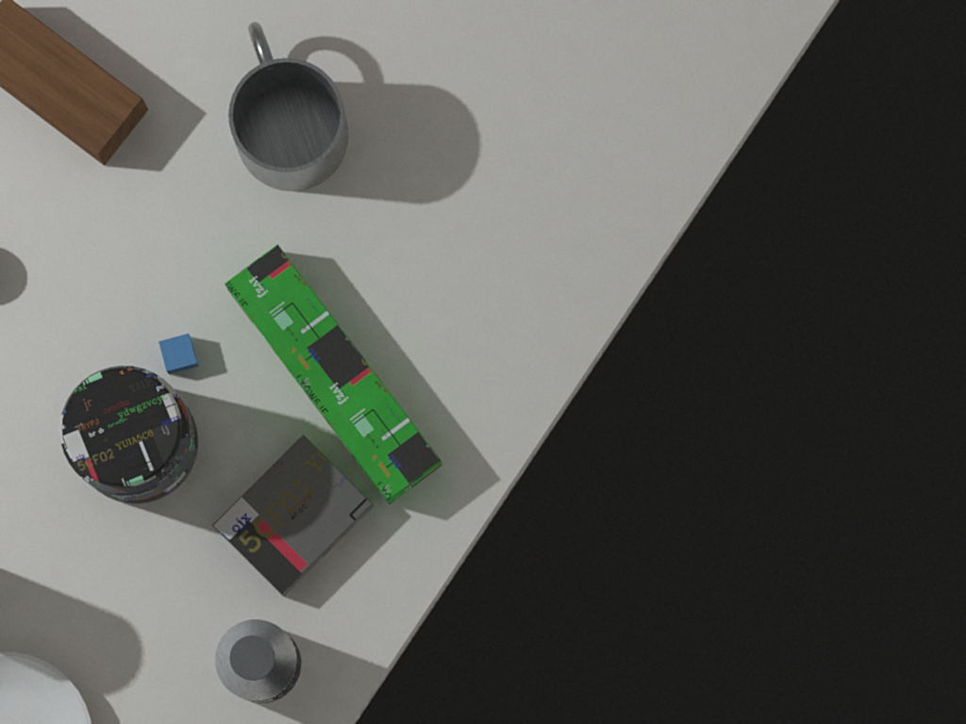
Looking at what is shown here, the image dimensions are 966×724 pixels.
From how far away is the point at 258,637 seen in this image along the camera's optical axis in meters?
2.649

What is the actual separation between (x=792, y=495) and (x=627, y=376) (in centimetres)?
18.8

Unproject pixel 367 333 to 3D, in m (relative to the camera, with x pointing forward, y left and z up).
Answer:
(2.806, 0.082, 0.020)

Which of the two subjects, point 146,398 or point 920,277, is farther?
point 920,277

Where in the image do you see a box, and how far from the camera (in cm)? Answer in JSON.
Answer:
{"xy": [333, 374], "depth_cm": 276.4}

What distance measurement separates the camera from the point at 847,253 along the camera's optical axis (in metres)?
3.680

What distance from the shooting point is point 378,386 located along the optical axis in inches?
108.77

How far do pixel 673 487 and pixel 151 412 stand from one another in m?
1.065

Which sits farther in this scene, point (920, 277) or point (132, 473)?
point (920, 277)

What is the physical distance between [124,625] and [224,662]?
13.4 centimetres

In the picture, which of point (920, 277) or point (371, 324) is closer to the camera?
point (371, 324)

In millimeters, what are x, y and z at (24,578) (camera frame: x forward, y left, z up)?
(2787, 324, -153)

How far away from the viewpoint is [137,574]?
9.145 ft

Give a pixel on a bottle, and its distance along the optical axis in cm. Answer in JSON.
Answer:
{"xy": [258, 661], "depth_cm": 264.7}

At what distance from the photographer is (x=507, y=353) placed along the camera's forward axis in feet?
9.202

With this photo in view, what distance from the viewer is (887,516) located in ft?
11.986

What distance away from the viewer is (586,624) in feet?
11.949

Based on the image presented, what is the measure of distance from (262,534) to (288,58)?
33.3cm

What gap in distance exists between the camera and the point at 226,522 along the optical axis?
9.071ft
